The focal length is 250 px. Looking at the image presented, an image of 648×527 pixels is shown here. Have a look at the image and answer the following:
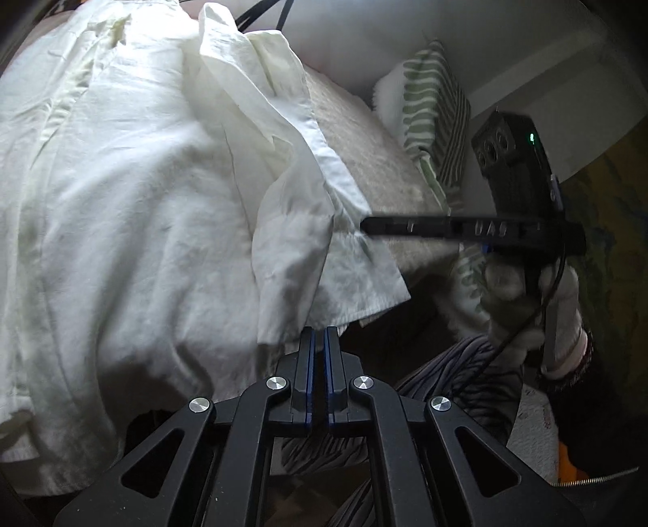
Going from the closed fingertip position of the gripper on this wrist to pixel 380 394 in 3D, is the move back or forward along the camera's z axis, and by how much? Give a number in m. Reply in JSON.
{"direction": "back", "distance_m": 0.057}

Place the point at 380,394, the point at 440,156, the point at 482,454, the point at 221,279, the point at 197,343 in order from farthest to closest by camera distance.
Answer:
the point at 440,156 > the point at 221,279 > the point at 197,343 > the point at 380,394 > the point at 482,454

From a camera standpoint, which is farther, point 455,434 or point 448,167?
point 448,167

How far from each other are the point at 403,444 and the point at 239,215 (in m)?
0.158

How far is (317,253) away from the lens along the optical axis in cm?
13.6

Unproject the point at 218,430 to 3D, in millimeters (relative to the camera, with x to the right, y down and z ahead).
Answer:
(-31, 49, 61)

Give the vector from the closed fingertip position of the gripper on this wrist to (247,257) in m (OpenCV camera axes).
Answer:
(-0.045, -0.042, 0.022)

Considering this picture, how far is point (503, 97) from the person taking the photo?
806 mm

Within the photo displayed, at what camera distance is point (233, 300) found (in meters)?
0.131

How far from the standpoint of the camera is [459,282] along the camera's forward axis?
2.076 feet

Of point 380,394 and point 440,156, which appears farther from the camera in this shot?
point 440,156

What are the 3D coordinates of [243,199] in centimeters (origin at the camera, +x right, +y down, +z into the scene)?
(-5.4, -4.9, 16.8)

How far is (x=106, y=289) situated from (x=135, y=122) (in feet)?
0.376

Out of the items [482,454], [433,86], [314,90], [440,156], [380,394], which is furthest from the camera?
[440,156]

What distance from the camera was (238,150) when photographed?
0.560 feet

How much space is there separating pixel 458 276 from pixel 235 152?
65.8 cm

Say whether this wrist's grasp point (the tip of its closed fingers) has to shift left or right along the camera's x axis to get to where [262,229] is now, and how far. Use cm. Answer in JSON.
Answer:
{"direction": "left", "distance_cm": 3.6}

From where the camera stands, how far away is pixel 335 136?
338 mm

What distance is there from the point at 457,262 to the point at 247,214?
2.109ft

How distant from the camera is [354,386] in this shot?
7.8 centimetres

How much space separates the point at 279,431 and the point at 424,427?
0.150 ft

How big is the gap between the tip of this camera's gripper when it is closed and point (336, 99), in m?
0.548

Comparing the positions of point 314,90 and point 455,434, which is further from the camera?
point 314,90

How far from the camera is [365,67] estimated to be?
2.073ft

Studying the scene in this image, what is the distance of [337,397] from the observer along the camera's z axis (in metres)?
0.076

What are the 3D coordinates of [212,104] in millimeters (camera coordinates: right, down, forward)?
(-87, -132, 157)

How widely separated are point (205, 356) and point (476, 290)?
715mm
